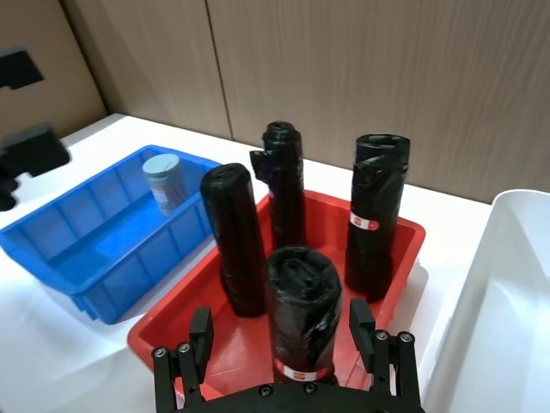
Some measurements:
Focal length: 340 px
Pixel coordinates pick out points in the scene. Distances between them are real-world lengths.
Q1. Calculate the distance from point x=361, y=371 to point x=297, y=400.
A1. 0.150 m

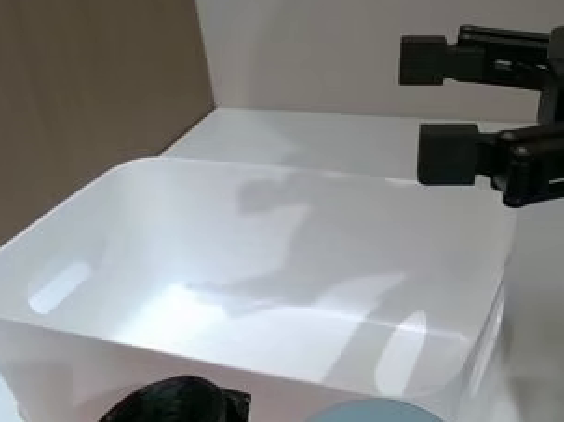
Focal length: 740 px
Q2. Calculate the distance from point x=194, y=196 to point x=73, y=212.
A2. 0.089 m

